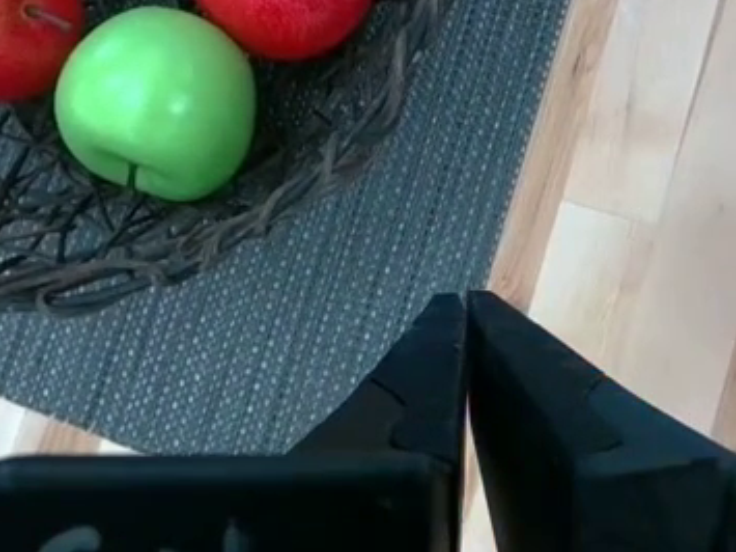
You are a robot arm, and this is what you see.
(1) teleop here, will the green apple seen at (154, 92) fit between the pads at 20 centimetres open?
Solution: Yes
